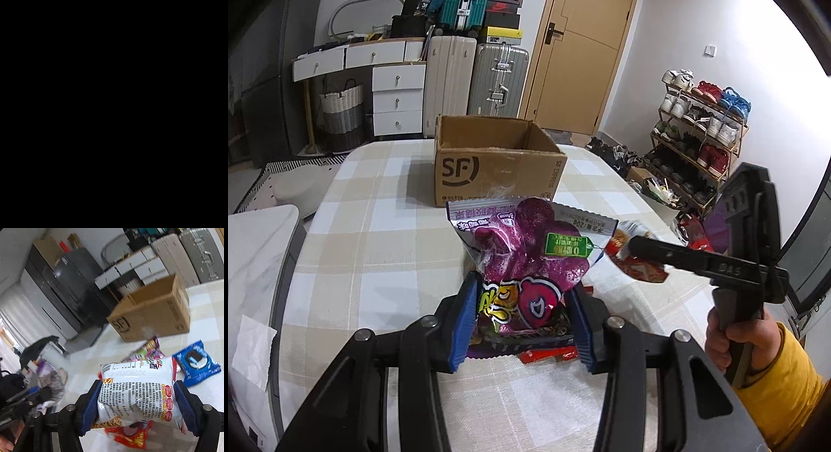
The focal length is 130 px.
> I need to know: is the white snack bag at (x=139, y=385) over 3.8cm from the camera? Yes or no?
Yes.
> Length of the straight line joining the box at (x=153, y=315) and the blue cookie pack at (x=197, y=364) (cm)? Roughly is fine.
17
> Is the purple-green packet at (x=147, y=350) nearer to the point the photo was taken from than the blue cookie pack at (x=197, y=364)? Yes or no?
No.
